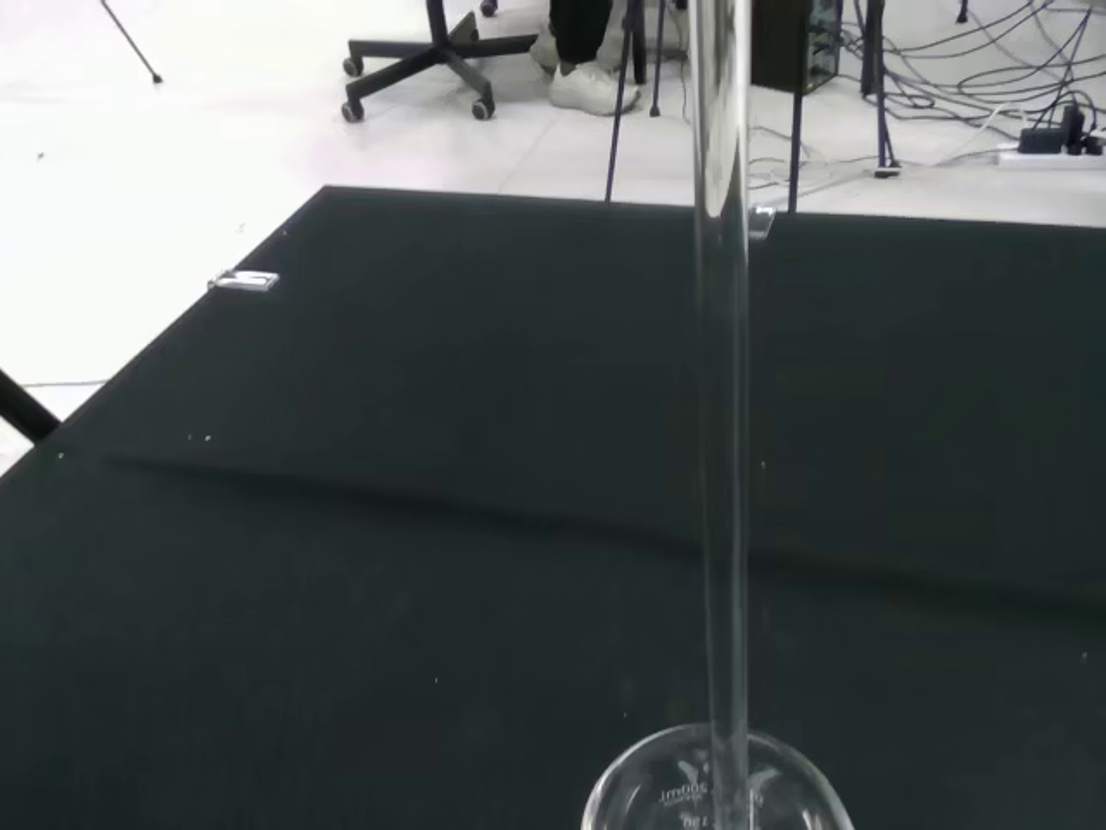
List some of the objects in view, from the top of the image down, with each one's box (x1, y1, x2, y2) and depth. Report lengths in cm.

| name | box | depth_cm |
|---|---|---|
| black office chair | [340, 0, 646, 123] | 303.5 |
| white shoe | [529, 21, 560, 76] | 293.9 |
| white shoe | [550, 62, 639, 116] | 272.7 |
| black power adapter | [1018, 104, 1103, 156] | 235.4 |
| white power strip | [997, 144, 1106, 171] | 233.8 |
| metal table clip | [748, 206, 776, 242] | 72.0 |
| metal table clip | [207, 270, 280, 292] | 71.4 |

